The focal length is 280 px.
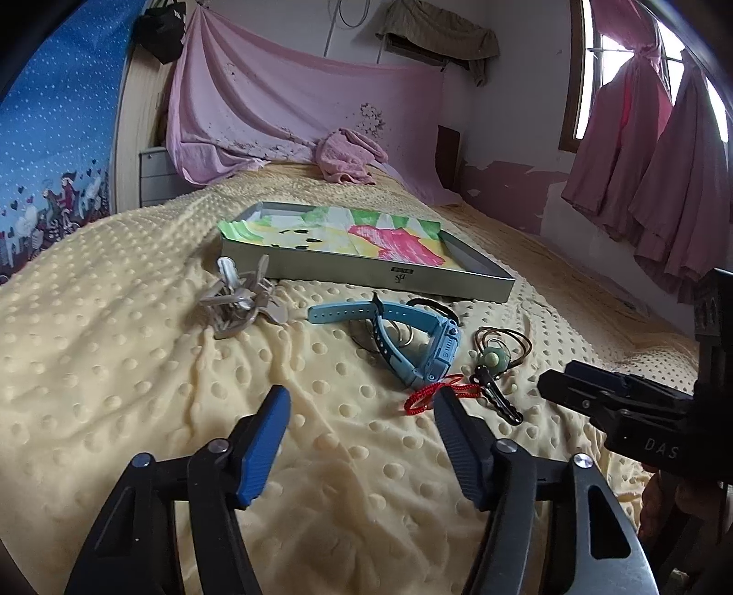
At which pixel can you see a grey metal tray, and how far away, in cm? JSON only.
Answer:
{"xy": [394, 277], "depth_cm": 27.9}

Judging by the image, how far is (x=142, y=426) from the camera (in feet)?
0.333

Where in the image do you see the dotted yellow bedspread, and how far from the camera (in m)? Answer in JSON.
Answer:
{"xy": [137, 366], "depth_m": 0.127}

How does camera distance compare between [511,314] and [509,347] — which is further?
[511,314]

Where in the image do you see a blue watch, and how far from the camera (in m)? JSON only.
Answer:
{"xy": [412, 338], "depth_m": 0.225}

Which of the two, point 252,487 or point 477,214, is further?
point 477,214

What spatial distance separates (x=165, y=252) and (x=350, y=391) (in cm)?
24.9

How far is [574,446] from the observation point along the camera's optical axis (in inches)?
5.91

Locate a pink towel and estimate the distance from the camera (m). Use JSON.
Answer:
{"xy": [348, 155], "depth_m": 1.122}

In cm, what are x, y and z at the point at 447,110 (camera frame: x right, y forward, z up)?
(57.4, 145.6, 140.8)

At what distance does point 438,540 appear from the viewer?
9.4 cm

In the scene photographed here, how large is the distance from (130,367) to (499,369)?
0.257 metres

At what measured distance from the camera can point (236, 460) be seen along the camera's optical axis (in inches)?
2.66

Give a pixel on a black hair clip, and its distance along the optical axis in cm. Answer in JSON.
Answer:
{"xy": [499, 398], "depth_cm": 18.0}

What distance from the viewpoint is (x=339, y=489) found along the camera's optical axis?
0.114m

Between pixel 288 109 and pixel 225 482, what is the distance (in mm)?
1727

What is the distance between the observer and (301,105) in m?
1.244

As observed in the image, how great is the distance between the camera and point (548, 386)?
14.4 centimetres

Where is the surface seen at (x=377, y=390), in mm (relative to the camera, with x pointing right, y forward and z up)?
(10, 176, -45)

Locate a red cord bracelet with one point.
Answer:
(435,393)

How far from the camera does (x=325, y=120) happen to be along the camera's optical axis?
1333 millimetres

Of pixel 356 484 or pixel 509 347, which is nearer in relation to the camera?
pixel 356 484

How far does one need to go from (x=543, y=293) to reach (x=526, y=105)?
124.4 centimetres
